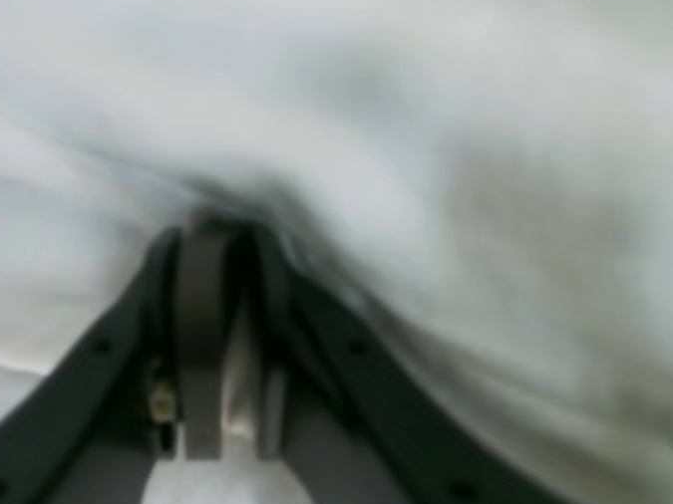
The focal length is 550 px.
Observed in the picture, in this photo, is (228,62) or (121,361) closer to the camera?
(121,361)

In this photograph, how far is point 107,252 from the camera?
0.127 meters

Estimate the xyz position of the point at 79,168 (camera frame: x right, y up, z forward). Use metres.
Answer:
(-0.062, 0.020, 0.124)

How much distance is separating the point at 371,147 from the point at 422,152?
0.010 meters

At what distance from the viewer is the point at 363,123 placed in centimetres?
12.2

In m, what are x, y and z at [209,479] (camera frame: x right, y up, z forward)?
(-0.032, -0.059, 0.133)

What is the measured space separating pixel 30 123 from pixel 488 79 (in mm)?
102

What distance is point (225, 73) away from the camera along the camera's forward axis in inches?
4.58

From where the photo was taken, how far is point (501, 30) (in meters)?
0.119

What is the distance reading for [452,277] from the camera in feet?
0.391

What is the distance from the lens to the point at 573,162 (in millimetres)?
119

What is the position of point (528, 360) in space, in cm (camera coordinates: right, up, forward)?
(3.9, -2.3, 12.0)

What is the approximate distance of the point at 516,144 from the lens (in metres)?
0.120

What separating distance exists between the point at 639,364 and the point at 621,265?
20 millimetres

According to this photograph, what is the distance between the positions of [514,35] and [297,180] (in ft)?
0.166

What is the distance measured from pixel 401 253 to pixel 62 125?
8.2 cm

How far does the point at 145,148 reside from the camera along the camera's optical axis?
118 mm

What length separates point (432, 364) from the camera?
114 millimetres

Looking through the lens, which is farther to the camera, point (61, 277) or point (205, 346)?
point (61, 277)

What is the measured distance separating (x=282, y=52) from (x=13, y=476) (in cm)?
10.0

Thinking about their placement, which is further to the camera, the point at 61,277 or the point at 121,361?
the point at 61,277
